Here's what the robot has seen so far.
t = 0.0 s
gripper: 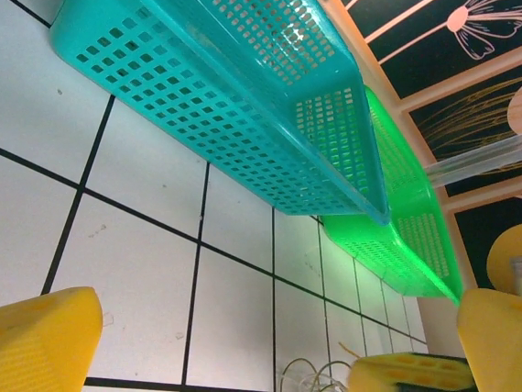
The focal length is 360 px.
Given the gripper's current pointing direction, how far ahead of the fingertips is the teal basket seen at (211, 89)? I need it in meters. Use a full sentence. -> The approach depth from the fingertips to the teal basket seen at (211, 89) is about 0.160 m.
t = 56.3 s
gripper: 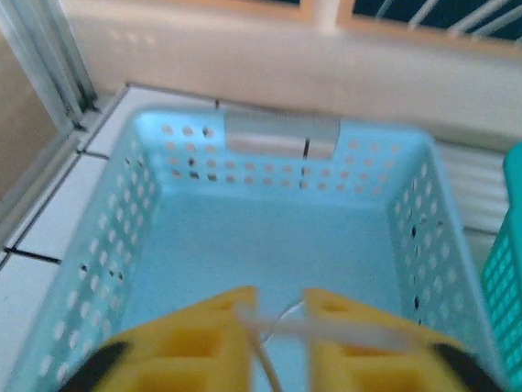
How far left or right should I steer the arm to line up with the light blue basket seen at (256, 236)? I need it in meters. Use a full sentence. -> To line the gripper up with the light blue basket seen at (256, 236), it needs to move 0.015 m to the left.
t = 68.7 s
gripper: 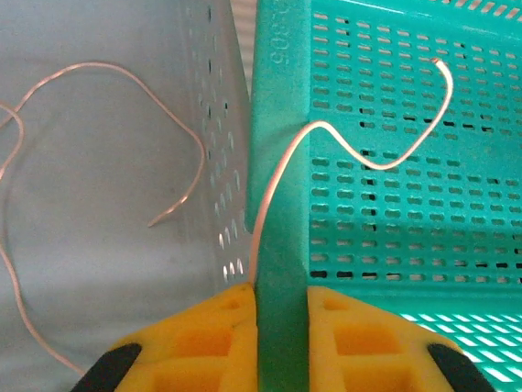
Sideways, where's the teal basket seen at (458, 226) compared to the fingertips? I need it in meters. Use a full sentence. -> The left/right gap between the gripper fingers and the teal basket seen at (458, 226) measures 0.114 m to the right.
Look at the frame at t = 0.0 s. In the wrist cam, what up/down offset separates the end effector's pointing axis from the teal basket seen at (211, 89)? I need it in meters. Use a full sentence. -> In the eye-in-hand camera, the up/down gap between the gripper's aim and the teal basket seen at (211, 89) is 0.018 m up.
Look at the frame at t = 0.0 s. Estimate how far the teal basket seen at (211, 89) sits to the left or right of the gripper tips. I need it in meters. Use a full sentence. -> The side-to-side move that centers the gripper on the teal basket seen at (211, 89) is 0.042 m to the left.
